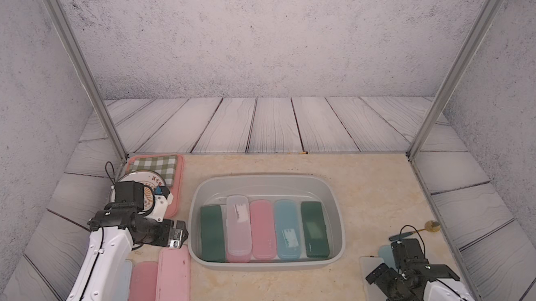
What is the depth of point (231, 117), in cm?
113.7
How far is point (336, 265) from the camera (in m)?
0.924
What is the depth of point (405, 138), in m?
1.226
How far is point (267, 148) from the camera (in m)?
1.257
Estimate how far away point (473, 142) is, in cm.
93.9
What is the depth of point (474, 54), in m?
0.921
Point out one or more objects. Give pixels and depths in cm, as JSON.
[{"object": "pink plastic tray", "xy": [180, 160], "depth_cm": 120.8}, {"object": "round patterned ceramic plate", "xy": [148, 179], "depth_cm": 112.1}, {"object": "green checkered cloth", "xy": [166, 166], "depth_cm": 117.5}]
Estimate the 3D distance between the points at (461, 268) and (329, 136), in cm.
62.4
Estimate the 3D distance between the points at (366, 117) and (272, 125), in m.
0.350
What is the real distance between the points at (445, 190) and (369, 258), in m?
0.401
